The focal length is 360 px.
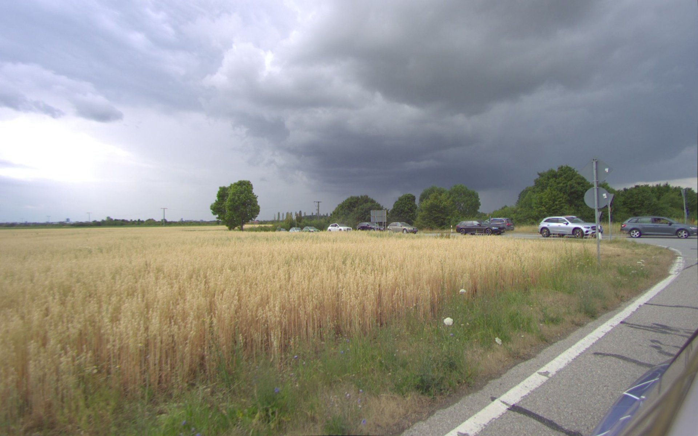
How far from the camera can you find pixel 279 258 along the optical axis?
5.98 meters

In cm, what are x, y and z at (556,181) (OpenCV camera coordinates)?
(3284, -476, 5585)

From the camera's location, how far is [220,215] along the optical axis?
5868 cm

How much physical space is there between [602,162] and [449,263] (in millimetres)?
6521

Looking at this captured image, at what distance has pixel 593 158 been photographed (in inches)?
396

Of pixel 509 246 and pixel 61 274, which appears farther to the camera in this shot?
pixel 509 246

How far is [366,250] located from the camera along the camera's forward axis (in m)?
8.39

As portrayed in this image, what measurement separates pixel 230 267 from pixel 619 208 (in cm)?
6590

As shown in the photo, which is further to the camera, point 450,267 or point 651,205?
point 651,205

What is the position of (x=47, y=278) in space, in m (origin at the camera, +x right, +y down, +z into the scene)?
(-3.29, 0.68, 4.00)

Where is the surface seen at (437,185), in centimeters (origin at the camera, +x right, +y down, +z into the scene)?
(1845, -542, 7169)

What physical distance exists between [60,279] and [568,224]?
3074 cm

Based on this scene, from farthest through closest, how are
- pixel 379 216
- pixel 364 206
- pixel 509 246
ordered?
pixel 364 206, pixel 379 216, pixel 509 246

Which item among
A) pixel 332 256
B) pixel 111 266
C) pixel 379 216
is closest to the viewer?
pixel 111 266

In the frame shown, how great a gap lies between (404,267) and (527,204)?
5769 centimetres

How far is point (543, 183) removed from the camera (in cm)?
5971

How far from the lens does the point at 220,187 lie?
59.5 m

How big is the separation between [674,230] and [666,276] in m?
21.4

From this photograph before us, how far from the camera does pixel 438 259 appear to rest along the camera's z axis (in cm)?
705

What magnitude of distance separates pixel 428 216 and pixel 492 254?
53.0m

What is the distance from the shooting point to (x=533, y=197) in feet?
186

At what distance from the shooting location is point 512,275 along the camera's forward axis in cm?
775

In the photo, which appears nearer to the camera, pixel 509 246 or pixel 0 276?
pixel 0 276
